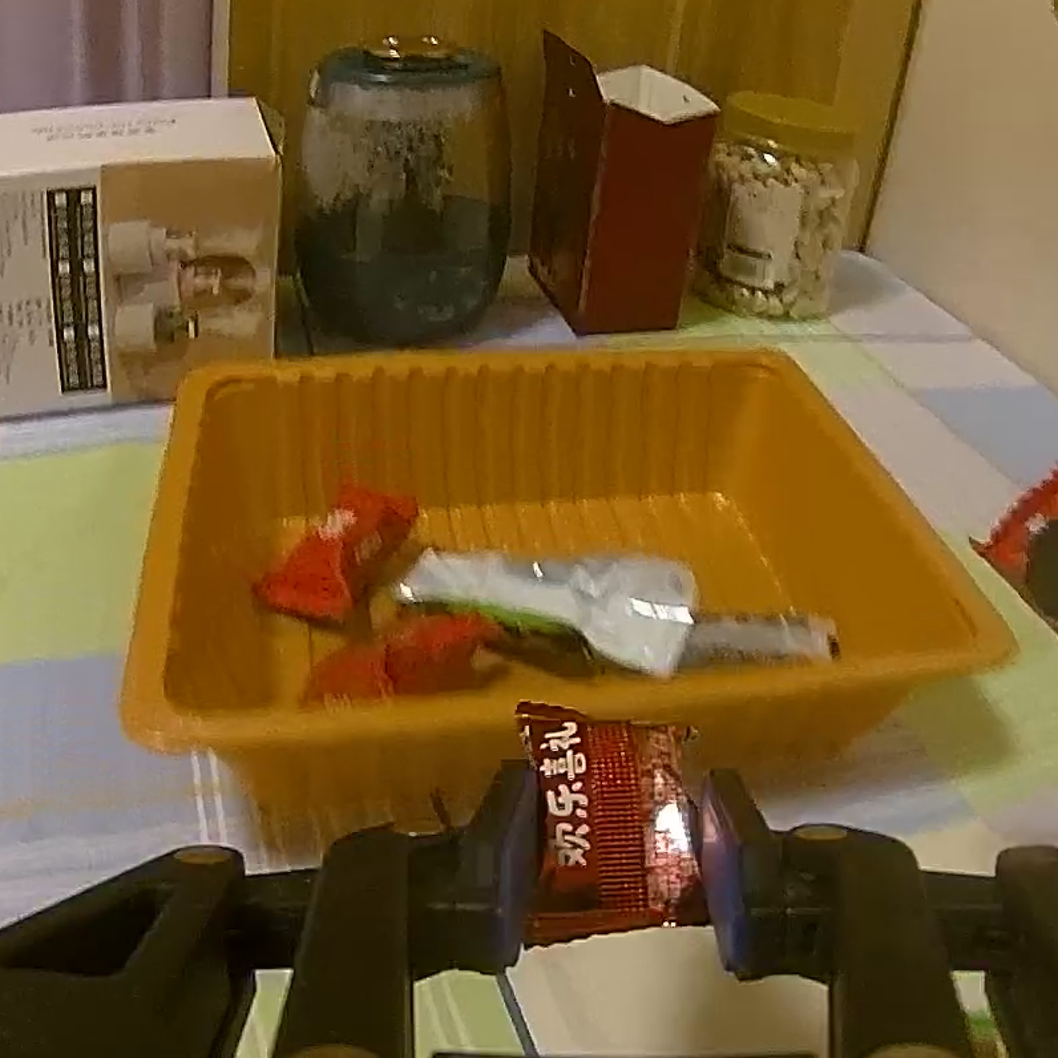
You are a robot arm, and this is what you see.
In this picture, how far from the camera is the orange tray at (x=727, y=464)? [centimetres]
About 46.4 cm from the camera.
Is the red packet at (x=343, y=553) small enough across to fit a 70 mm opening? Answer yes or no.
Yes.
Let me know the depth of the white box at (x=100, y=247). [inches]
About 16.4 in.
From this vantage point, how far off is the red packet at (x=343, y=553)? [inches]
14.3 in from the camera.
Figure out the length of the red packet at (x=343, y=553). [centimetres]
Around 6.2 cm long.
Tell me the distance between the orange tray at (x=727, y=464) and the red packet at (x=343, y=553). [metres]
About 0.187 m apart.
